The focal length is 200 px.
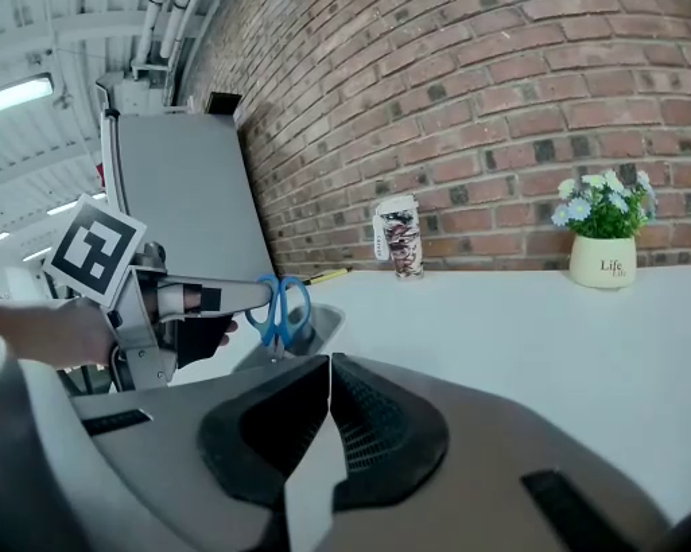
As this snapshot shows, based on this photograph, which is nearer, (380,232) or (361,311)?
(361,311)

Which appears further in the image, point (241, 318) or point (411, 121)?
point (241, 318)

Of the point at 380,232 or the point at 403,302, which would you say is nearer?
the point at 403,302

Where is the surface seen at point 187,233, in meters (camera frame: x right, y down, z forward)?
(-0.557, -0.140, 0.592)

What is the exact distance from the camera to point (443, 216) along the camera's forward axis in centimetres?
43.2

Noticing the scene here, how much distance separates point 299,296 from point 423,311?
1.036 feet

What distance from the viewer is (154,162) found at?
46.2cm

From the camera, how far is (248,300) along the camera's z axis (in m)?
0.177

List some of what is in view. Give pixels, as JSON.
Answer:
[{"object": "scissors", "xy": [274, 308]}]

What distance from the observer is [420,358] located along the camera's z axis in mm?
238

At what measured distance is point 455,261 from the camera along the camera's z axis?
1.493 feet

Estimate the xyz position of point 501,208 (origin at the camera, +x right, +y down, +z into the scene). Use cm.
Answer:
(32.2, -13.1, 34.9)

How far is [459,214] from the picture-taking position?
409 mm

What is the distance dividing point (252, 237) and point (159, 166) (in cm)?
45.3

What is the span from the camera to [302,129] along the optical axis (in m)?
0.560

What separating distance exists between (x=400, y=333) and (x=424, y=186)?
0.334 m

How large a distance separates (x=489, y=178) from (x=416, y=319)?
319 mm

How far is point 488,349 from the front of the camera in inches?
8.44
